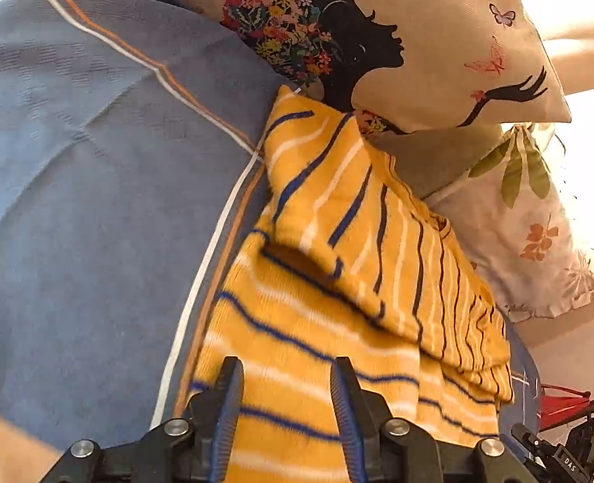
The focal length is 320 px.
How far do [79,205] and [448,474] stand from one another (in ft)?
0.526

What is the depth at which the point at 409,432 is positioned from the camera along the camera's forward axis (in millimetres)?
67

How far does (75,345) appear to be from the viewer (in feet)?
0.295

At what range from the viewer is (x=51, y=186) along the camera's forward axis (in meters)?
0.106

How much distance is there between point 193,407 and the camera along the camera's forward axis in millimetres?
80

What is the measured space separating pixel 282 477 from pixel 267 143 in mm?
184

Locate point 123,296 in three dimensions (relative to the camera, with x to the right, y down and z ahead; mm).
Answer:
(-69, 20, 113)

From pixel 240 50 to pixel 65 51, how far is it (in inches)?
6.08

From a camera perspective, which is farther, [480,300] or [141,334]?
[480,300]

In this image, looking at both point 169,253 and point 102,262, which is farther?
point 169,253

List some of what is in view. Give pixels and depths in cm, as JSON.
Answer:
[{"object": "blue bedspread", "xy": [54, 192], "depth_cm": 10.7}, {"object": "floral pillow", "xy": [529, 223], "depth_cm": 37.6}]

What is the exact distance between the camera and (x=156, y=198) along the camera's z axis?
14.4cm

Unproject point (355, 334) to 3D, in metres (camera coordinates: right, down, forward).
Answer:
(0.034, 0.053, 0.178)

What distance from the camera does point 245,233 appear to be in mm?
175

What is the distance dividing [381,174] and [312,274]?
0.624 feet

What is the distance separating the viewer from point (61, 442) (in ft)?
0.225

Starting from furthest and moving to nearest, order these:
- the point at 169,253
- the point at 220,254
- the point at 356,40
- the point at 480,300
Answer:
the point at 480,300 > the point at 356,40 > the point at 220,254 > the point at 169,253

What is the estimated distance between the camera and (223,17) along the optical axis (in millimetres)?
233
